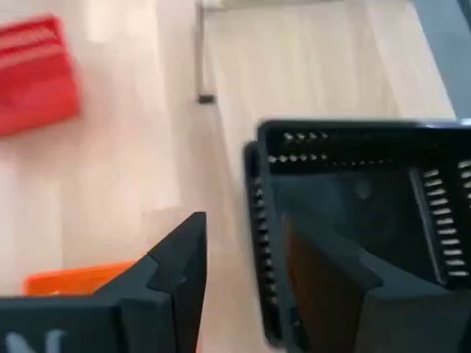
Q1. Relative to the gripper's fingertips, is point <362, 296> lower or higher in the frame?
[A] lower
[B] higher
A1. A

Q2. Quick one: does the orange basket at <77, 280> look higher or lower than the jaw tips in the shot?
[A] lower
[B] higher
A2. A

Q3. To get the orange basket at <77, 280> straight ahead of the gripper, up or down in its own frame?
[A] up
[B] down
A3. B

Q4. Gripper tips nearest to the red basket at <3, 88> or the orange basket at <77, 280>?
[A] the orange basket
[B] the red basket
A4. A

